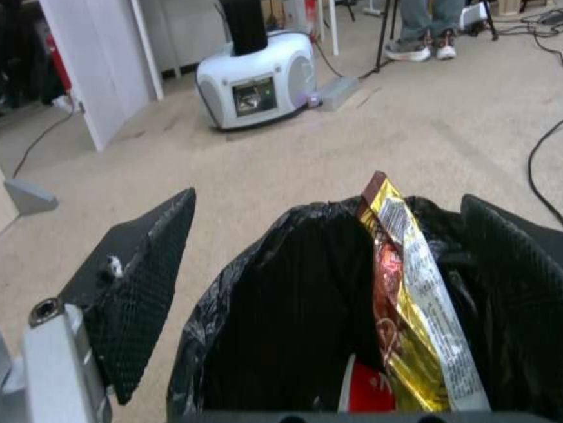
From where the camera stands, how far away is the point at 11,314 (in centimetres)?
81.3

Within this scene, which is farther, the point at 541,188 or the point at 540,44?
the point at 540,44

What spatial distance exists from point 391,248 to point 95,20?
74.21 inches

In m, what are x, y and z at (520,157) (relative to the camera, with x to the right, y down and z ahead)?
(0.652, -0.111, 0.834)

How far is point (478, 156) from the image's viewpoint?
88.6cm

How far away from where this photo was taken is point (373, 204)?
317 millimetres

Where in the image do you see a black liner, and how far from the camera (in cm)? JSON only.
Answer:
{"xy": [286, 321], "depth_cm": 33.7}

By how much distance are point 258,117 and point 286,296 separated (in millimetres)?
1081

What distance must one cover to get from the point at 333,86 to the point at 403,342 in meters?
1.27

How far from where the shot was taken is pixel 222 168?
3.850 ft

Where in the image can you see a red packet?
(368, 385)

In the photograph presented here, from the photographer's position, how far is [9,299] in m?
0.86

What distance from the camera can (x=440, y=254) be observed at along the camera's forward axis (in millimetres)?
288

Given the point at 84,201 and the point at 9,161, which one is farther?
the point at 9,161

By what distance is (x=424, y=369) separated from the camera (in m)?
0.27

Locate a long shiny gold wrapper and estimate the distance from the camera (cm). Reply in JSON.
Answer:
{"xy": [405, 296], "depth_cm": 28.1}

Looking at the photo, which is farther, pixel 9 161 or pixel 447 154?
pixel 9 161

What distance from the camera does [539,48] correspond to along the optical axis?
4.534 ft

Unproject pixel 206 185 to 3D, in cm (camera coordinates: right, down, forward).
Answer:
(-25.8, -6.6, 110.7)

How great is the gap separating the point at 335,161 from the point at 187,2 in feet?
6.09
